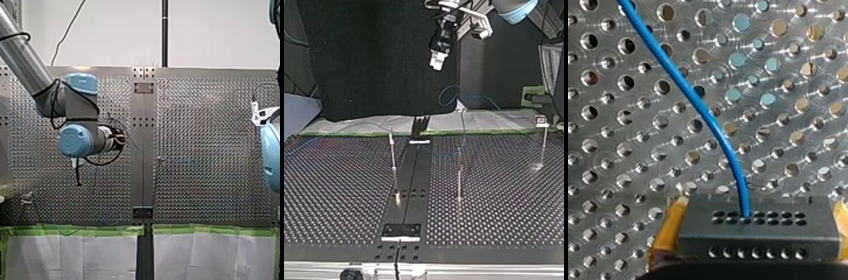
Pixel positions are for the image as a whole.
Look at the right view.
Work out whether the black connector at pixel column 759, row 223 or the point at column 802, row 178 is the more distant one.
point at column 802, row 178

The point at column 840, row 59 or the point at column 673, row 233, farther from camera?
point at column 840, row 59

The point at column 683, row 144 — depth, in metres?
0.258

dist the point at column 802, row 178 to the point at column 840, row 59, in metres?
0.073

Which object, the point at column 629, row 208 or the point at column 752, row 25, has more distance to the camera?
point at column 629, row 208

